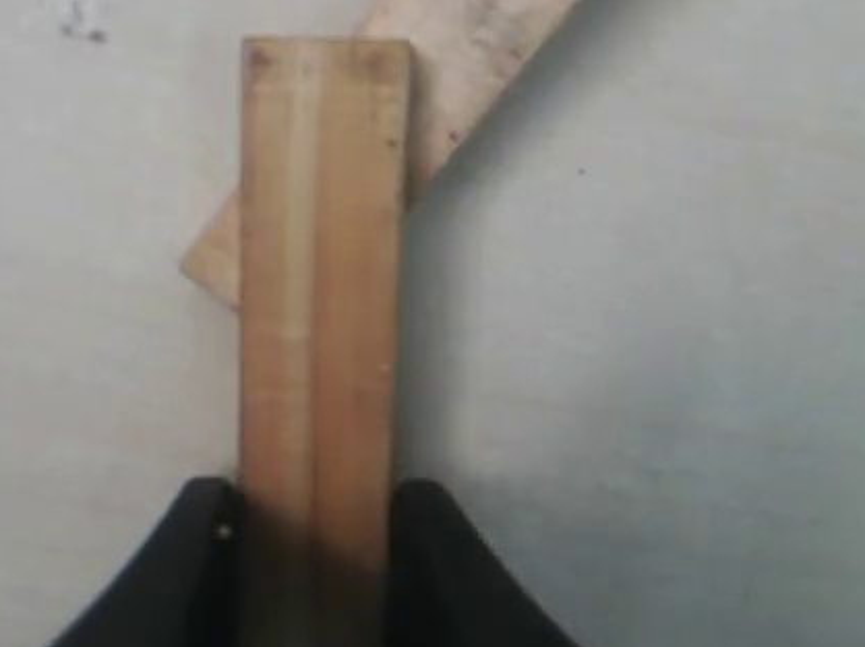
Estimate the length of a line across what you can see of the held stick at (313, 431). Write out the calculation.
Physical size: about 1.6 cm
Endpoints: (241, 428), (392, 435)
Size in the image = sqrt((392 - 241)^2 + (435 - 428)^2) = 151 px
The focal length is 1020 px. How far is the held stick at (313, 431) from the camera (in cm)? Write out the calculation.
Distance = focal length * physical size / size in the image = 1020 * 1.6 / 151 = 10.8 cm
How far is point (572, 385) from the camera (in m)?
0.132
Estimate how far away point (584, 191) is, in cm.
12.9
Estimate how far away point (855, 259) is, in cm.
13.4
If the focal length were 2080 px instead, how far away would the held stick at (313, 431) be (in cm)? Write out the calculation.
Distance = focal length * physical size / size in the image = 2080 * 1.6 / 151 = 22.0 cm
